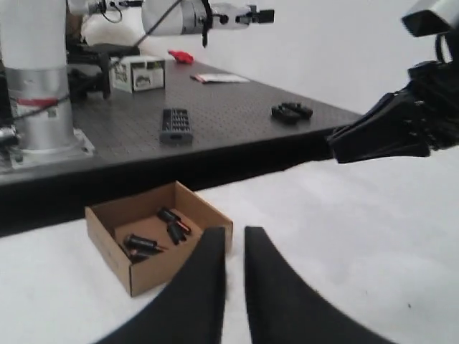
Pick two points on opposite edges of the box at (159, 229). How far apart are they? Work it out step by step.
Actual span ≈ 15.8 cm
Opposite edges: (102, 256), (211, 205)
Apparent span = √((211 - 102)² + (256 - 205)²) = 120 px
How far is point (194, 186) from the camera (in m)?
0.69
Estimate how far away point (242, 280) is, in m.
0.44
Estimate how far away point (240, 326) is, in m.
0.38
